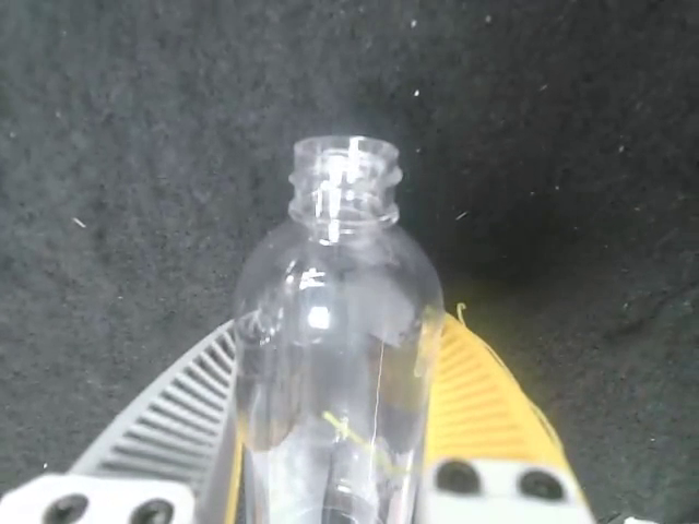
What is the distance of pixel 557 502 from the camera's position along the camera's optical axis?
2.89 inches

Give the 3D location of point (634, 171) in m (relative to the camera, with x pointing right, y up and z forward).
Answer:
(0.068, 0.019, 0.115)

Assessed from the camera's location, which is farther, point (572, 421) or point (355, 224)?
point (572, 421)

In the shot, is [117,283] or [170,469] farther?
[117,283]

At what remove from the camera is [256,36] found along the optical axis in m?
0.104

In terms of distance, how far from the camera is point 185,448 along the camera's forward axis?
0.280 feet

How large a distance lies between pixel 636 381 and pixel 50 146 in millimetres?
163

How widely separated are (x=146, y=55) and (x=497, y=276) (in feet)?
0.316

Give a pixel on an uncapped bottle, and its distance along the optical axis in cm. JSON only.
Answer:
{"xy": [329, 371], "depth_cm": 9.3}

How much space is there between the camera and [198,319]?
13.3 centimetres

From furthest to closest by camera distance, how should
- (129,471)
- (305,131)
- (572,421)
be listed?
(572,421) > (305,131) > (129,471)

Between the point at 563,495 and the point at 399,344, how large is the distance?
0.035 meters

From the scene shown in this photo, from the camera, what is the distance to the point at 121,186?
118mm

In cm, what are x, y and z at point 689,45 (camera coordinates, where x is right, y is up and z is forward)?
(7.3, 4.4, 10.3)

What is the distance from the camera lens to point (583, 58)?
105 millimetres

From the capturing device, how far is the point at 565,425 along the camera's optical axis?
14.6cm

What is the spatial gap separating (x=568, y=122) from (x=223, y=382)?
0.093m

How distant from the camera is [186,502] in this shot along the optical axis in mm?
72
